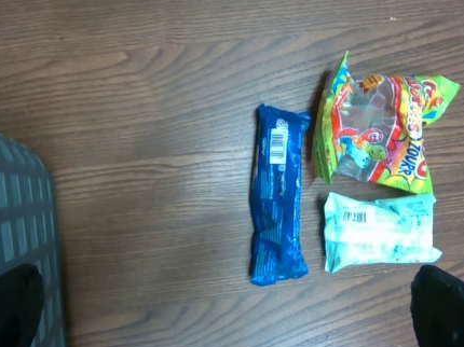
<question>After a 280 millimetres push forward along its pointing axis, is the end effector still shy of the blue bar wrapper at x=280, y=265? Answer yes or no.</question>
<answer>no</answer>
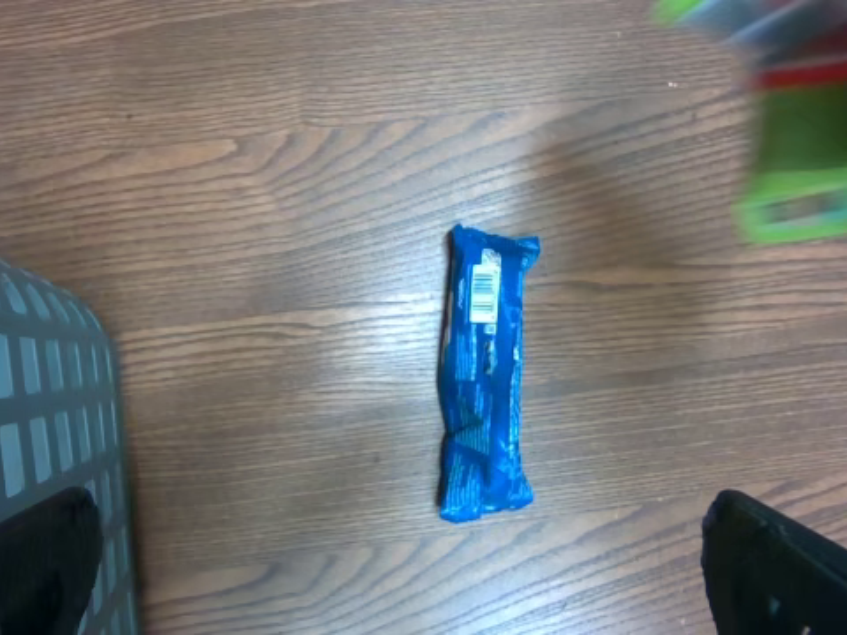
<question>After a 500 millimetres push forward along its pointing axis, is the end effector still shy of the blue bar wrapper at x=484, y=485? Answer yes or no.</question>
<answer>no</answer>
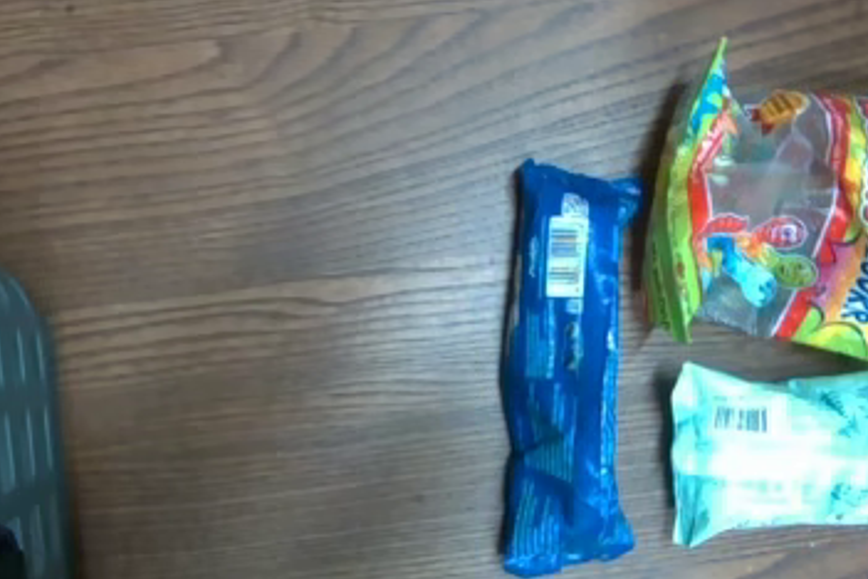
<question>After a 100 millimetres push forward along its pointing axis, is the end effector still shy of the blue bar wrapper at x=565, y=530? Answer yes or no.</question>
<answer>yes</answer>
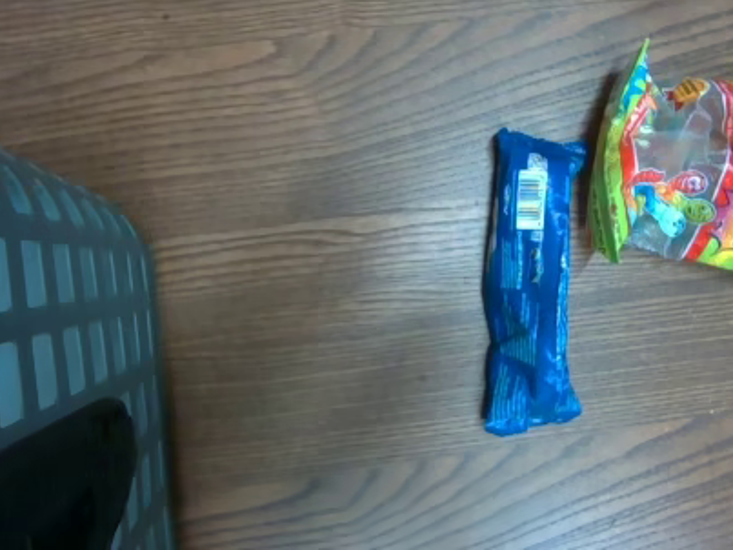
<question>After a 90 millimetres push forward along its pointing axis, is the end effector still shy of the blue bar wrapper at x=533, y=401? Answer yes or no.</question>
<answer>yes</answer>
